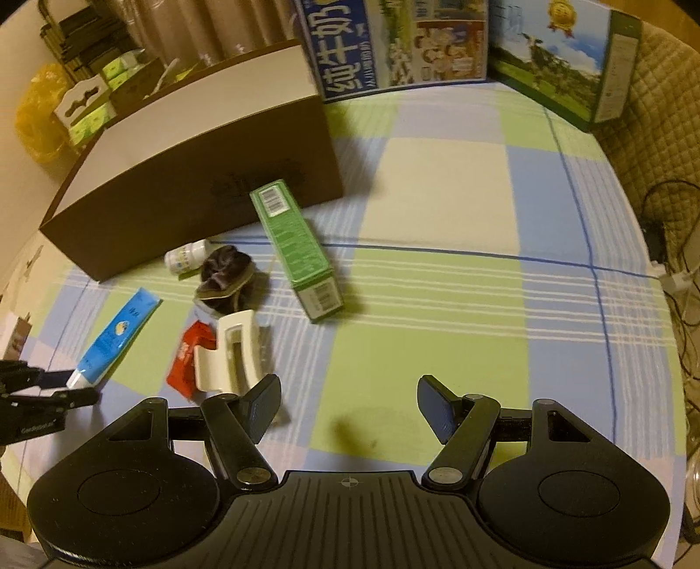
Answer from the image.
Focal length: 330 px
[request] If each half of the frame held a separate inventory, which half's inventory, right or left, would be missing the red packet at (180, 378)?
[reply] Right
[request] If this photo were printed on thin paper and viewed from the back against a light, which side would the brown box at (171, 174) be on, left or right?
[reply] Right
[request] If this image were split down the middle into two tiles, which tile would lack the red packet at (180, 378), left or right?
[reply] Right
